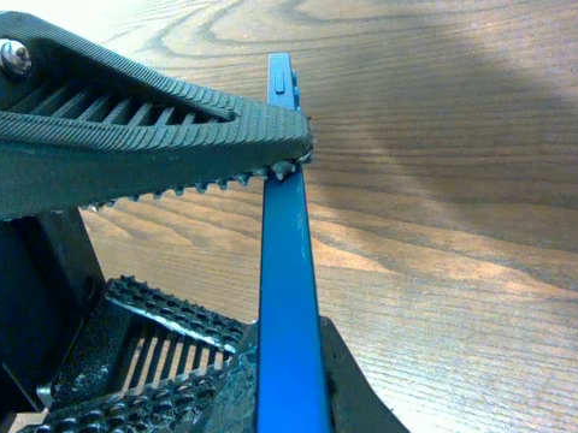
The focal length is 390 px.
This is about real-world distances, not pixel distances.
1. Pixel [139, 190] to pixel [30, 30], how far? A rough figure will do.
Looks like 5 centimeters.
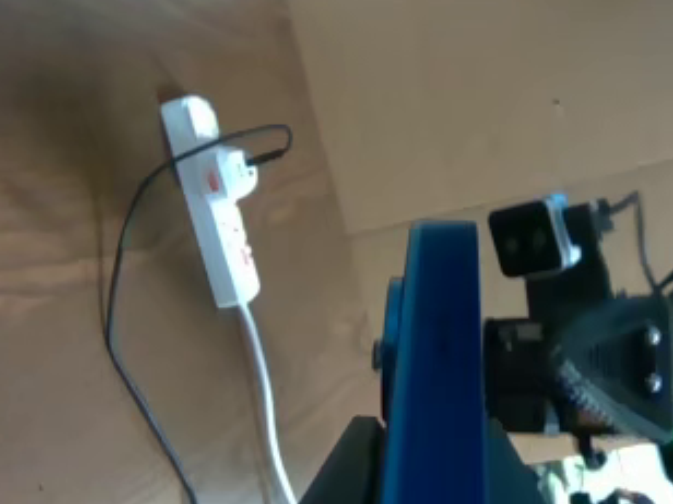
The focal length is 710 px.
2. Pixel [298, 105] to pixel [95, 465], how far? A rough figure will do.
Looks like 64 centimeters.
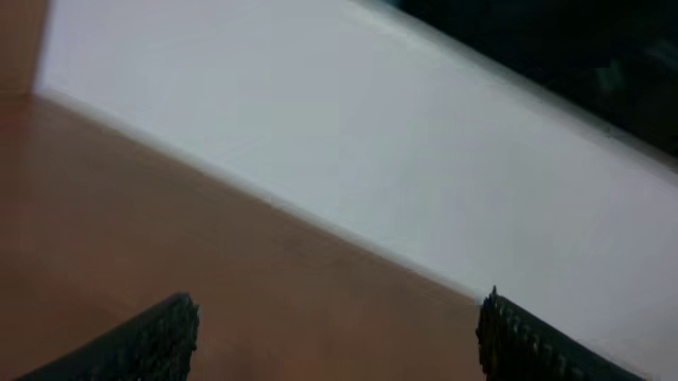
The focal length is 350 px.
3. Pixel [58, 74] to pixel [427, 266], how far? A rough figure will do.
Looks like 74 centimeters.
